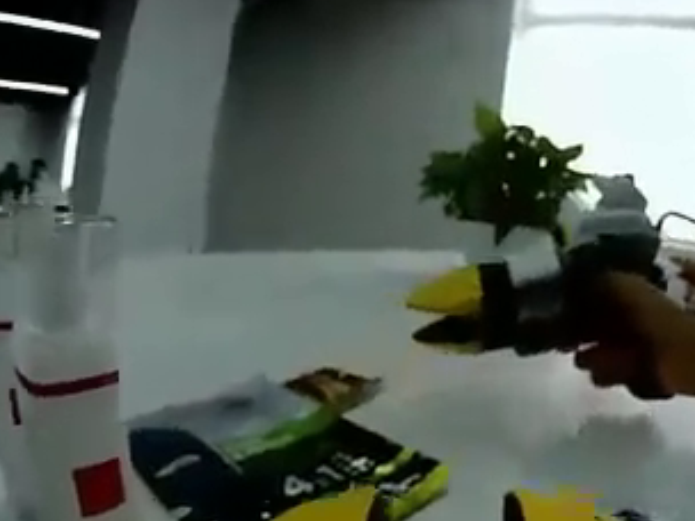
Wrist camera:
[request] the potted plant near column 506, row 177 or the surface at column 184, row 243 nearer to camera
[reply] the potted plant near column 506, row 177
[request] Can you tell me whether the surface at column 462, row 39 or the surface at column 629, row 190 is closer to the camera?
[reply] the surface at column 629, row 190
[request] What's the depth of the surface at column 645, row 1 in this frame? A rough figure will do.
[reply] ~1.9 m
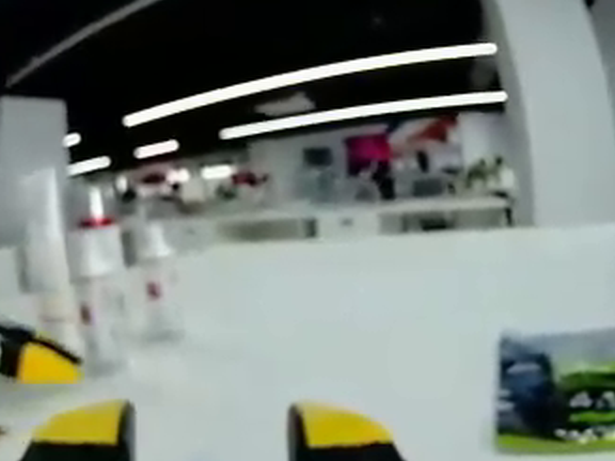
[request] the surface at column 239, row 309 or the surface at column 538, row 339 nearer to camera
[reply] the surface at column 538, row 339
[request] Can you tell me whether the surface at column 205, row 362 or the surface at column 160, row 172 is closer to the camera?
[reply] the surface at column 205, row 362
[request] What's the depth of the surface at column 38, row 192 in this frame? A rough figure will do.
[reply] ~0.3 m
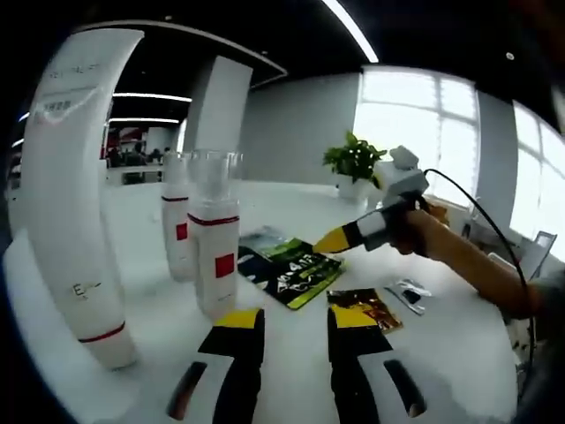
[request] the brown-gold sachet near column 366, row 305 or the potted plant near column 353, row 163 nearer to camera
[reply] the brown-gold sachet
[request] Can you tell me whether the green-black sachet near column 291, row 269 or the surface at column 230, row 114 is closer to the camera?
[reply] the green-black sachet near column 291, row 269
[request] What's the depth of the small silver sachet near column 408, row 293 in this frame? A rough figure will do.
[reply] ~0.2 m
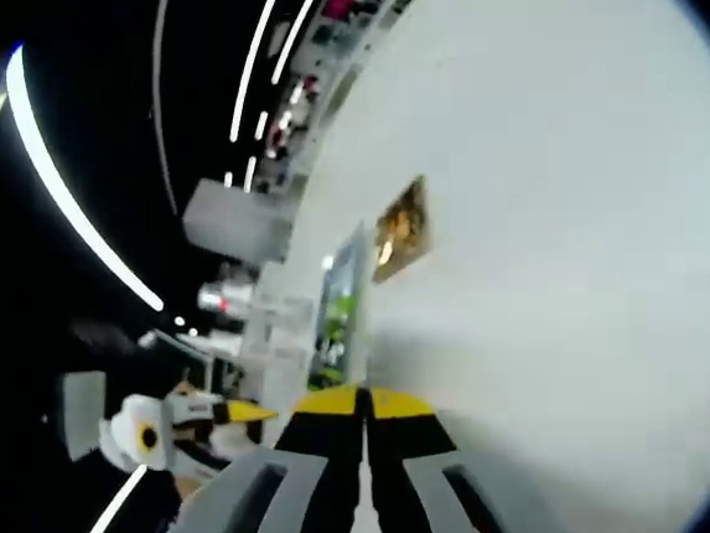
[request] the surface at column 218, row 191 or the gold sachet near column 402, row 228 nearer to camera
[reply] the gold sachet near column 402, row 228
[request] Can you tell me whether the surface at column 426, row 277 or the pouch near column 337, row 325 is closer to the camera?
[reply] the surface at column 426, row 277
[request] What's the depth of the surface at column 167, row 186 in this frame? A rough figure will do.
[reply] ~3.2 m
